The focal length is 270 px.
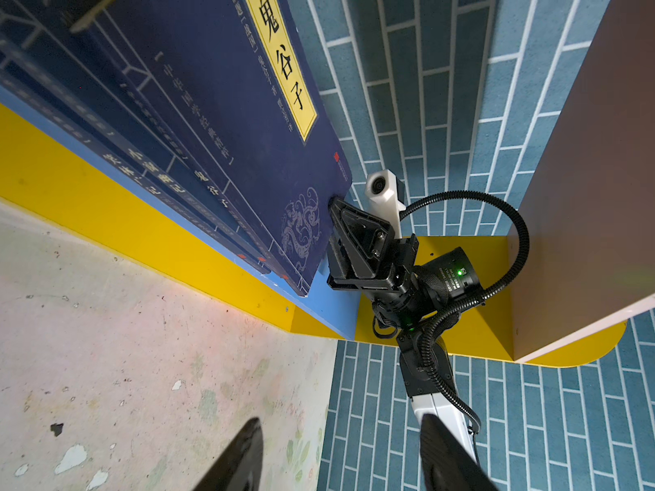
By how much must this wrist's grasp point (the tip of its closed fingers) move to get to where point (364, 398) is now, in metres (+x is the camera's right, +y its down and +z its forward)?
(0.105, 0.368, 0.691)

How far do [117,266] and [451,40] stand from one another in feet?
1.45

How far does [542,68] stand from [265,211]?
1.343 ft

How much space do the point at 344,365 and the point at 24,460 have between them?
719 mm

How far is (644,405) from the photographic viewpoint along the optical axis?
561 millimetres

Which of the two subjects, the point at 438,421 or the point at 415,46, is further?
the point at 415,46

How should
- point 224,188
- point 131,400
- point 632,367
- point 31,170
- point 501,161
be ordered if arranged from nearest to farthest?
1. point 224,188
2. point 31,170
3. point 131,400
4. point 501,161
5. point 632,367

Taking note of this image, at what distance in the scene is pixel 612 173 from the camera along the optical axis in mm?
181

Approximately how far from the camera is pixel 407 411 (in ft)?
2.40

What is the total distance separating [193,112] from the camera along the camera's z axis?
0.419ft

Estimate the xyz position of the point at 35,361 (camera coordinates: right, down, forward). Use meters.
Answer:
(-0.221, 0.083, 0.217)

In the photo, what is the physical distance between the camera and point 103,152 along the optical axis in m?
0.12

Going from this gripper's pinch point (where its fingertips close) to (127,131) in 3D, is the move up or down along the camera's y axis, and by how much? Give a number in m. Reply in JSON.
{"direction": "up", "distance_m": 0.097}

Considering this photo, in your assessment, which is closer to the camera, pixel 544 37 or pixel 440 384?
pixel 440 384

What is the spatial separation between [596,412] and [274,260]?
33.60 inches

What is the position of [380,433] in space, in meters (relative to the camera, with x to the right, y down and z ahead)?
(0.150, 0.493, 0.733)

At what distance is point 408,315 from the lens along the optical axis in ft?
0.99

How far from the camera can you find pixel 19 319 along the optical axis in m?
0.21

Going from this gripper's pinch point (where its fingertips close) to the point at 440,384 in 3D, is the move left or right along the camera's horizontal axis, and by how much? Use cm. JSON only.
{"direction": "right", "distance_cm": 11.6}

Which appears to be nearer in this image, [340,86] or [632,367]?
[340,86]

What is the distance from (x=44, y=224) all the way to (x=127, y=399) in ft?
0.55

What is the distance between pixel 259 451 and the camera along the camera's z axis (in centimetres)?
7.0

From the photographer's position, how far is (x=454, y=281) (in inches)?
11.20

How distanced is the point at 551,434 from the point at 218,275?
815 mm

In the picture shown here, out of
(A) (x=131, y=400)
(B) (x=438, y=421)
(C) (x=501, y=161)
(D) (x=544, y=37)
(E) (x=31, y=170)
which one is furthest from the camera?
(C) (x=501, y=161)

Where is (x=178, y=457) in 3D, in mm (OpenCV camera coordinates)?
(-178, 239, 327)

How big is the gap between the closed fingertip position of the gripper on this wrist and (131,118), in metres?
0.13
